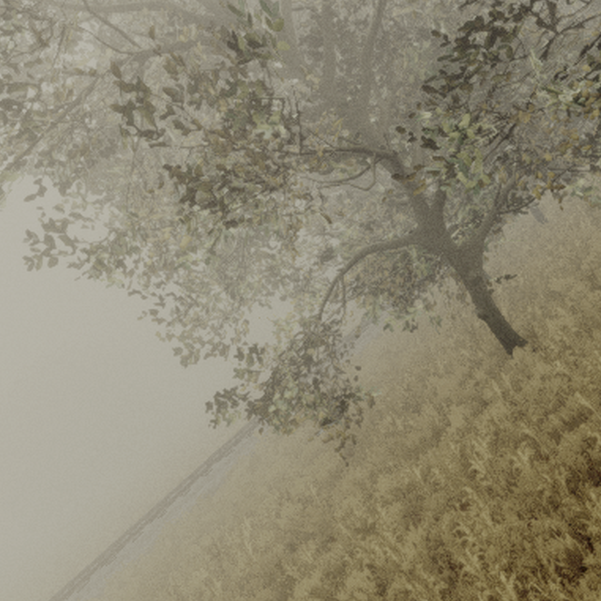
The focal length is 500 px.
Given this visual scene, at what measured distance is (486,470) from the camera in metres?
7.10

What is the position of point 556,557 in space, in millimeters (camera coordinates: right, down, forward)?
(2668, 2657, 5231)

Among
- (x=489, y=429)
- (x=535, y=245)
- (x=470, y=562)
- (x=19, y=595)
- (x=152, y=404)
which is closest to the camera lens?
(x=470, y=562)

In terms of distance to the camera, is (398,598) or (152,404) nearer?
(398,598)

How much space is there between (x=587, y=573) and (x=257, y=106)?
243 inches

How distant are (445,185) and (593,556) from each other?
15.4 ft

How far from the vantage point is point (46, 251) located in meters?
9.73

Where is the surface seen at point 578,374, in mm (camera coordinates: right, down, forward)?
(4105, 1080, 7248)

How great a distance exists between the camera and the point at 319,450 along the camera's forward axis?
14569mm

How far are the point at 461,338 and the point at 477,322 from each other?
2.68 feet

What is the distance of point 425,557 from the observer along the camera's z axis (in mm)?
6715

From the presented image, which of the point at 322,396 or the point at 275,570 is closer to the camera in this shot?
the point at 275,570

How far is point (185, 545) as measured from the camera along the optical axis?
14.6 m

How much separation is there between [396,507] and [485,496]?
187 cm

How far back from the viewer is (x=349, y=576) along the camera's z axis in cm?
731

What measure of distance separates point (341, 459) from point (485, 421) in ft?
15.3

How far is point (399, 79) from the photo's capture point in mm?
10183

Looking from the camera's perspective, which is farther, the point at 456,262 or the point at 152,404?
the point at 152,404

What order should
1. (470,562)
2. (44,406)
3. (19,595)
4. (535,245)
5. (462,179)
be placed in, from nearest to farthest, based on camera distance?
(470,562) < (462,179) < (535,245) < (19,595) < (44,406)

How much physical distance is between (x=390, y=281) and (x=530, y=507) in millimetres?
6607
